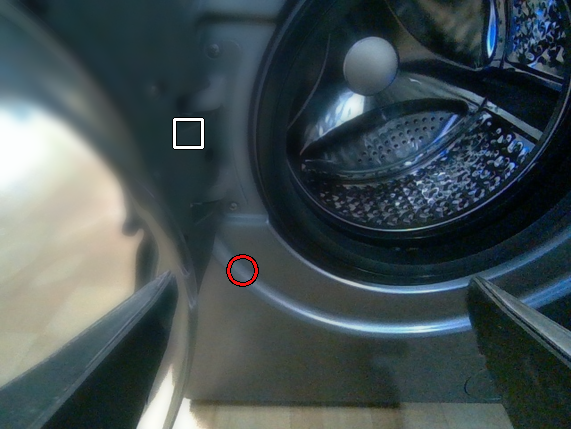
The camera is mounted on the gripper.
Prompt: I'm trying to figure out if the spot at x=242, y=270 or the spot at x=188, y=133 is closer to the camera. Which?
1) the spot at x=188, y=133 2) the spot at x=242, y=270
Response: 1

